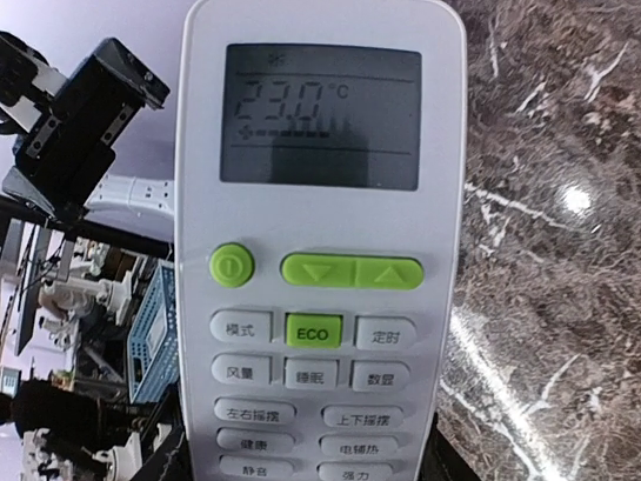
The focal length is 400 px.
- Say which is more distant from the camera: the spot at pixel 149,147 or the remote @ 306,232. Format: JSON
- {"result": "spot at pixel 149,147"}
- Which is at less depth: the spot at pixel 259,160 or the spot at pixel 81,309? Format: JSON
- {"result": "spot at pixel 259,160"}
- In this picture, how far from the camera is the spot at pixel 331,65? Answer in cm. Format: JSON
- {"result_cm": 6.8}
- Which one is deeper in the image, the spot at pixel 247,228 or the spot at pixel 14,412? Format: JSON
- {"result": "spot at pixel 14,412"}
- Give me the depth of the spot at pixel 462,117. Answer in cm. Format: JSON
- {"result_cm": 7.1}
